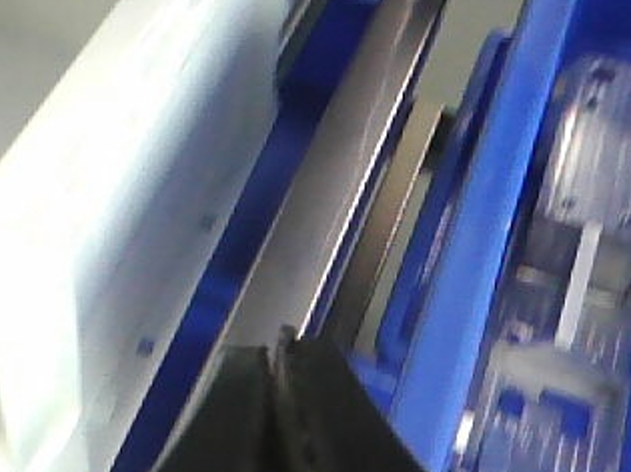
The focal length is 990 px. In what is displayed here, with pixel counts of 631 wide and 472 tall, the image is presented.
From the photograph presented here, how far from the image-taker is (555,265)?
507 millimetres

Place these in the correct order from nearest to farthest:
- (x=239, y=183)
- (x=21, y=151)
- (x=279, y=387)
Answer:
(x=279, y=387), (x=21, y=151), (x=239, y=183)

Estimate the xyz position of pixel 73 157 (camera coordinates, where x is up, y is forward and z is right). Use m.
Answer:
(0.025, 0.306, -0.075)

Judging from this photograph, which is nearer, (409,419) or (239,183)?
(409,419)

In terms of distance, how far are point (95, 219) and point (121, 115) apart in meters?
0.04

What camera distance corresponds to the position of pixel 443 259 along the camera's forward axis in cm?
34.6

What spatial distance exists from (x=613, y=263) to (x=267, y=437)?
433 mm

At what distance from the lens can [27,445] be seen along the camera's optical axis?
369 mm

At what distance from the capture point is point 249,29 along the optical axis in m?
0.47

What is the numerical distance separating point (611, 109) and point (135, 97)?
0.31 m

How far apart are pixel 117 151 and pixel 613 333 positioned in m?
0.29

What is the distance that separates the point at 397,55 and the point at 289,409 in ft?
1.66

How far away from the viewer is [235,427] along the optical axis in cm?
9.6

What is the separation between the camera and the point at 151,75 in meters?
0.35

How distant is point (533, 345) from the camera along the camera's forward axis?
19.39 inches

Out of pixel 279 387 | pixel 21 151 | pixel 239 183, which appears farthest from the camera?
pixel 239 183

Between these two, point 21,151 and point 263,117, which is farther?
point 263,117

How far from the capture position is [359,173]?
0.53 meters

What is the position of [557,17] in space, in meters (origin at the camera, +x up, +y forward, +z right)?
(0.100, 0.447, 0.110)

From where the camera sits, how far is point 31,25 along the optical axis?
577 millimetres

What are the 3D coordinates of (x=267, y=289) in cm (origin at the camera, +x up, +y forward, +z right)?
(-2.5, 48.1, -2.3)

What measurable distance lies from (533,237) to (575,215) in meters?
0.02
